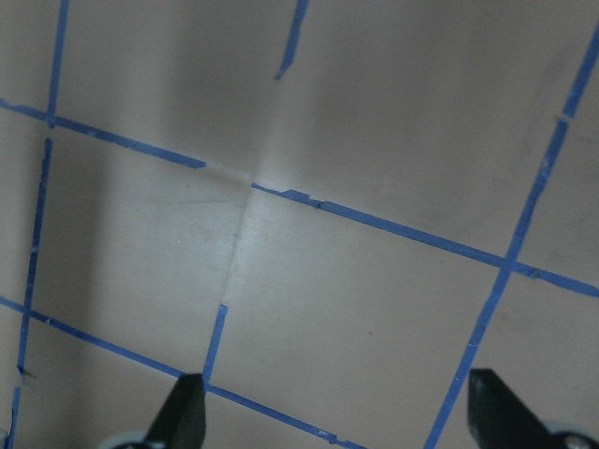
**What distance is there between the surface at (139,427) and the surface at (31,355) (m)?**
They're about 0.164 m apart.

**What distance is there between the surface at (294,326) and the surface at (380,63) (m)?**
They're about 0.268 m apart.

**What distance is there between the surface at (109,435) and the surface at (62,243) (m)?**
They're about 0.244 m apart.

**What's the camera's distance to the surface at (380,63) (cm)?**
About 37.9 cm.

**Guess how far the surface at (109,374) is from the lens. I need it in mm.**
Around 512 mm.

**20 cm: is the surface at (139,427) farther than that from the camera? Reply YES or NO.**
YES

